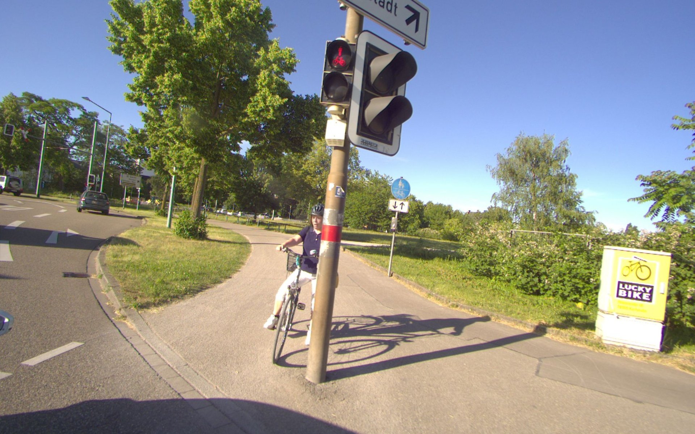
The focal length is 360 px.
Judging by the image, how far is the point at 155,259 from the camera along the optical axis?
8.63 metres

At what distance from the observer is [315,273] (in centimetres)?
431

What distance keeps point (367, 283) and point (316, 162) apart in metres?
16.9

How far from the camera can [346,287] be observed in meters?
8.32

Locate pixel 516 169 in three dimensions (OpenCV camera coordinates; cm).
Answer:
(1514, -499, 3236)

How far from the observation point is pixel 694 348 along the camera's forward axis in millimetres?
5938

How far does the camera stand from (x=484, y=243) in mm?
13442

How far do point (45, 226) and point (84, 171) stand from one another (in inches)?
2240

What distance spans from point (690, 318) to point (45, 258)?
1386cm

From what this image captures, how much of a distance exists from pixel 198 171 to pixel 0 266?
1044 cm

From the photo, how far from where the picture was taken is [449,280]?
11432 mm

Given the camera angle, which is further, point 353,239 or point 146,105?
point 353,239

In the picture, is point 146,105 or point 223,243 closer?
point 146,105

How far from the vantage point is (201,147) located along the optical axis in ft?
40.9

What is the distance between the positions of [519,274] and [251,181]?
92.1 ft

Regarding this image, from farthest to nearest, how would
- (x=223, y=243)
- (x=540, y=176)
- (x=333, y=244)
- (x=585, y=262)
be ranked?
(x=540, y=176), (x=223, y=243), (x=585, y=262), (x=333, y=244)

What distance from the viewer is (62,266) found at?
7132 mm

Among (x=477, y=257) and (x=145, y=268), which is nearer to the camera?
(x=145, y=268)

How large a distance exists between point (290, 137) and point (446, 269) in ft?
26.7

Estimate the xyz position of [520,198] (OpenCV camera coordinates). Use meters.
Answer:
(15.87, -2.51, 33.07)

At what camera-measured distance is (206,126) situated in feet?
41.0

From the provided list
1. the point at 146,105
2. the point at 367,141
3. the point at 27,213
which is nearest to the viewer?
the point at 367,141

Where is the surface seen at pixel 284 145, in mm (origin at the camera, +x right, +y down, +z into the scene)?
(-2389, -2900, 13277)
